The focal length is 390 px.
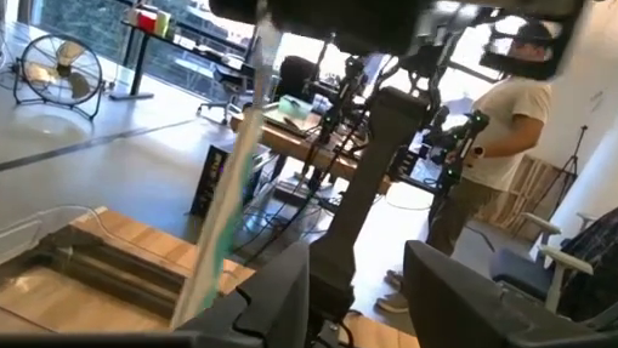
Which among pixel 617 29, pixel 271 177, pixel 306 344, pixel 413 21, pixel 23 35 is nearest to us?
pixel 413 21

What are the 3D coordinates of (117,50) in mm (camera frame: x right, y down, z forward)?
(-2090, -1348, 4405)

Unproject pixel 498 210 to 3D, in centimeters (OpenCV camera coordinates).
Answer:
(230.2, 44.3, 466.3)

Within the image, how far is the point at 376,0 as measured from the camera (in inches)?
6.44

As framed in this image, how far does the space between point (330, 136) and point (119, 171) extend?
5.279 ft

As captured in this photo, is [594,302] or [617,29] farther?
[617,29]

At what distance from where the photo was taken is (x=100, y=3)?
170.03 inches

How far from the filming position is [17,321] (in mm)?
438

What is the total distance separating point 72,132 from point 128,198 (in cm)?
100.7

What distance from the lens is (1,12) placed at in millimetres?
4227

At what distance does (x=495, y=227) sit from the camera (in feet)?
15.051

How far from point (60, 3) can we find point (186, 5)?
134.5 cm

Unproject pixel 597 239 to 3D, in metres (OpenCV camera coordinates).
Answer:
(1.548, 0.351, 2.018)

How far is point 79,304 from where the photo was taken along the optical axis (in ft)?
1.611

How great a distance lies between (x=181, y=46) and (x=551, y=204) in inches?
177.01

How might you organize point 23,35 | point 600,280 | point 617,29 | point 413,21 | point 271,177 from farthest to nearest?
1. point 23,35
2. point 617,29
3. point 271,177
4. point 600,280
5. point 413,21

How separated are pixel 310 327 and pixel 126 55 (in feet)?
15.269

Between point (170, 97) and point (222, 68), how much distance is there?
2.493 ft

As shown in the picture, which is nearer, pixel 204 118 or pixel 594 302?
pixel 594 302

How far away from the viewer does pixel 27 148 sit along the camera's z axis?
2581mm

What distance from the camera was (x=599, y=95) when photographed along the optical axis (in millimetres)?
3909

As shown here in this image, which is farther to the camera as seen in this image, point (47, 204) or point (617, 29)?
point (617, 29)

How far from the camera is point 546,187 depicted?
4465 millimetres
